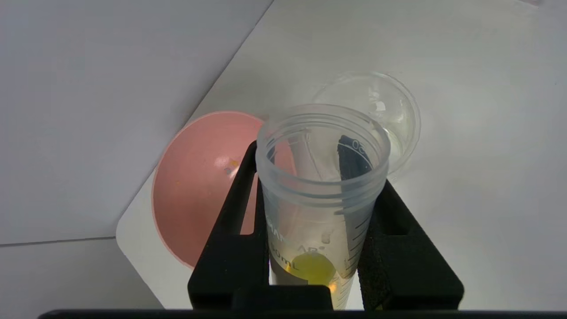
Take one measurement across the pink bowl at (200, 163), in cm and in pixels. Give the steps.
Actual span ≈ 13.9 cm
Opposite edges: (163, 242), (226, 111)
Apparent span = √((226 − 163)² + (242 − 111)²) = 145 px
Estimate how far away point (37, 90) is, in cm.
23.3
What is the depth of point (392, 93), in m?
0.31
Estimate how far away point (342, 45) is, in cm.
33.6
